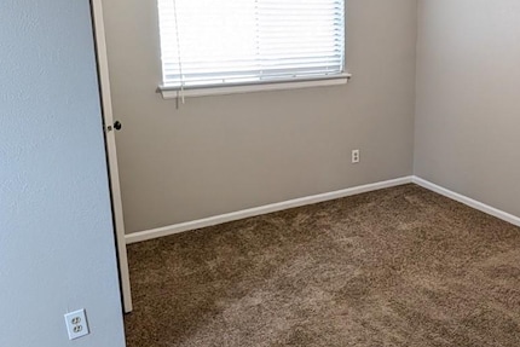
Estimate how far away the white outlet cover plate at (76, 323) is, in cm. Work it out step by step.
Opposite edges: (73, 311), (80, 338)
Actual size ≈ 11.6 cm
Size in the image = √((80 - 73)² + (338 - 311)²) = 28 px
Focal length ≈ 490 px
Depth = focal length · actual size / size in the image = 490 · 11.6 / 28 = 203.0 cm
